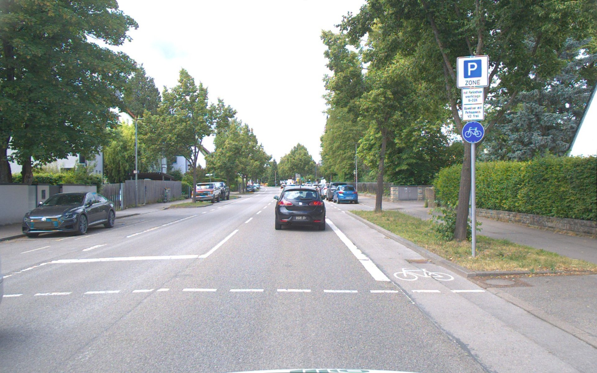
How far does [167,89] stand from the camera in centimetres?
4097

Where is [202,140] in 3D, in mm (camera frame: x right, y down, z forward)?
(-8293, -3419, 41320)

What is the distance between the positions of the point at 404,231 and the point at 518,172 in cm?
497

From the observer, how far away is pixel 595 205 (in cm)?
1298

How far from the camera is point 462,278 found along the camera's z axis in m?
8.37

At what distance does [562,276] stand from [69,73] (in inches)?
878

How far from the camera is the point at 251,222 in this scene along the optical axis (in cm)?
1972

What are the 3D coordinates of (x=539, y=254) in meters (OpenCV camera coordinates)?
(4.78, 1.37, 10.16)

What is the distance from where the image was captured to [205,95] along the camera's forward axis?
40.8 m

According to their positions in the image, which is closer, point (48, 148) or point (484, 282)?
point (484, 282)

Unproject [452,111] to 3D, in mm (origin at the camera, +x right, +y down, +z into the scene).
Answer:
(3812, -1752, 12857)

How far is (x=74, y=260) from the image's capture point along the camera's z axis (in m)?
10.6

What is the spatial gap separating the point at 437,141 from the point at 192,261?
3306 centimetres

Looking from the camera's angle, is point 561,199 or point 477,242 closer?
point 477,242

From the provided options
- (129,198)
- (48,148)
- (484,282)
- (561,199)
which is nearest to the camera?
(484,282)

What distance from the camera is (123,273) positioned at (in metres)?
8.83

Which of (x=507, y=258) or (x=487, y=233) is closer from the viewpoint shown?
(x=507, y=258)

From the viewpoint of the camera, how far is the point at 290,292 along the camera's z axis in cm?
716

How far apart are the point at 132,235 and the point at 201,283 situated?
9175 millimetres

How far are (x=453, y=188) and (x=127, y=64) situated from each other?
1597 cm

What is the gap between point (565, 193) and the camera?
47.3 feet

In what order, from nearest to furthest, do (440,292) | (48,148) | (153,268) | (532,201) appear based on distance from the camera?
(440,292) → (153,268) → (532,201) → (48,148)

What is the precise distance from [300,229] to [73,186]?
15112 millimetres
